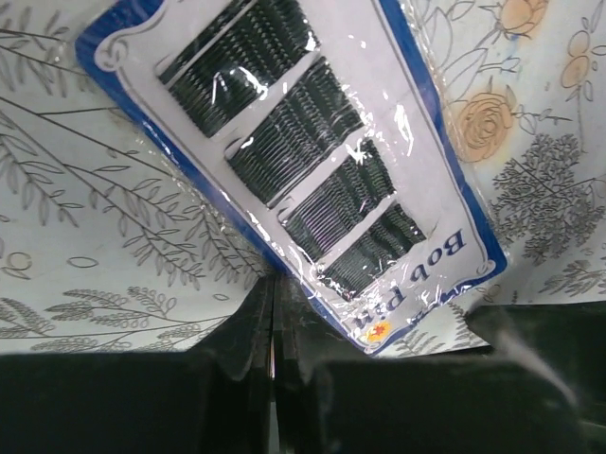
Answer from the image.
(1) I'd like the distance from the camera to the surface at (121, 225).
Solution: approximately 4.7 inches
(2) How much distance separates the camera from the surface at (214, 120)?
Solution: approximately 4.5 inches
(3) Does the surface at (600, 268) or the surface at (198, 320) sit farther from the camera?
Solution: the surface at (600, 268)
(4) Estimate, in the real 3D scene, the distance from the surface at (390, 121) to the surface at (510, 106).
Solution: approximately 2.0 inches
